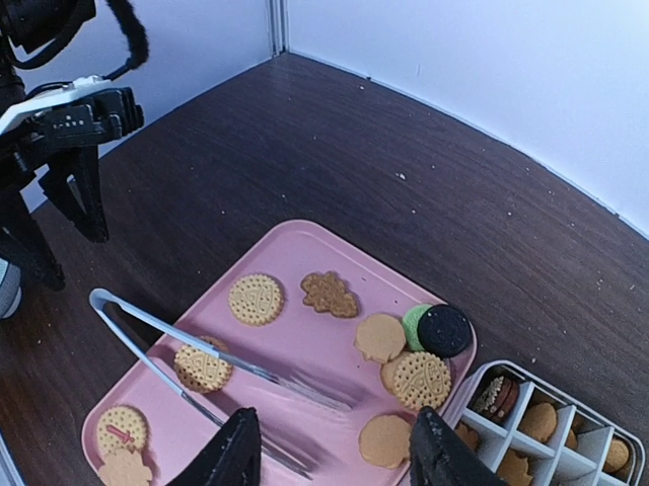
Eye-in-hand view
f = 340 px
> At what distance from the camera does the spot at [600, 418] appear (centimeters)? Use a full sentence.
In camera coordinates, the spot at [600, 418] has a depth of 18.4 centimeters.
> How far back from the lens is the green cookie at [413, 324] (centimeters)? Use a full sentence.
In camera coordinates, the green cookie at [413, 324] has a depth of 28.0 centimeters.
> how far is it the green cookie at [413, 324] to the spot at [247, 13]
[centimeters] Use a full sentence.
The spot at [247, 13] lies at a distance from the green cookie at [413, 324] of about 60.2 centimeters.
